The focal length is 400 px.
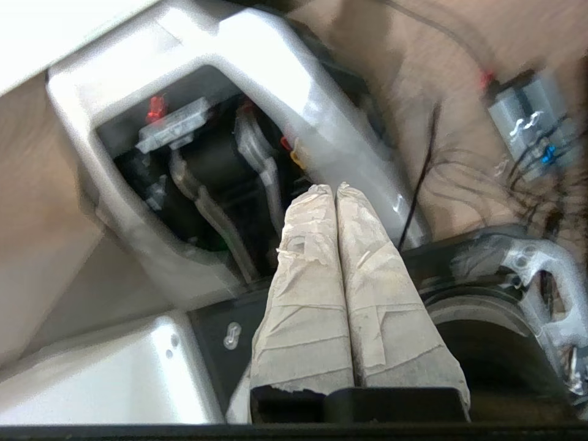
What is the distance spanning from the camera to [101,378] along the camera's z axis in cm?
30.5

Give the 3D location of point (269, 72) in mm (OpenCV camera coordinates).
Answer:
(-32, -194, 521)

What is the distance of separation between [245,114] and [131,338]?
13.79 inches

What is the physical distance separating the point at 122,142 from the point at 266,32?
11.35 inches

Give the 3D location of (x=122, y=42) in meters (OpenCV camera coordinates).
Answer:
(-0.220, -0.228, 0.508)

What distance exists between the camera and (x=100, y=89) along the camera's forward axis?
556 millimetres

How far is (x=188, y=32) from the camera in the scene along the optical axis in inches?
19.34

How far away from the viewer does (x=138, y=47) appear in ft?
1.671

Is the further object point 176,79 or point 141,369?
point 176,79

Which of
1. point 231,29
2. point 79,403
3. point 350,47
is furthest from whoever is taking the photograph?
point 350,47

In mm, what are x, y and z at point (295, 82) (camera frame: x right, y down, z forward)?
(2, -186, 535)

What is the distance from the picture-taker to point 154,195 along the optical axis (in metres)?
0.679

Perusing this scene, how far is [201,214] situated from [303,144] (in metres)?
0.231

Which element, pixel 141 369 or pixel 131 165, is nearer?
pixel 141 369

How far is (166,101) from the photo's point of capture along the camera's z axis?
560mm

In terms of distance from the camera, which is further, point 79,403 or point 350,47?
point 350,47

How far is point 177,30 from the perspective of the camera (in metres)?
0.491

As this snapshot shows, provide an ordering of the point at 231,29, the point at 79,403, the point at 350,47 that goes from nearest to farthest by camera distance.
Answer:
1. the point at 79,403
2. the point at 231,29
3. the point at 350,47

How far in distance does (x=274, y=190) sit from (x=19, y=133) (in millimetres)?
680

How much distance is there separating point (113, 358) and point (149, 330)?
0.039m

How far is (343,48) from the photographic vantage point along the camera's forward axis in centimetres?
75.6

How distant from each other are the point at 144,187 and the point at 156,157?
65 mm

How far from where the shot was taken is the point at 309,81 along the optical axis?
53.8 centimetres
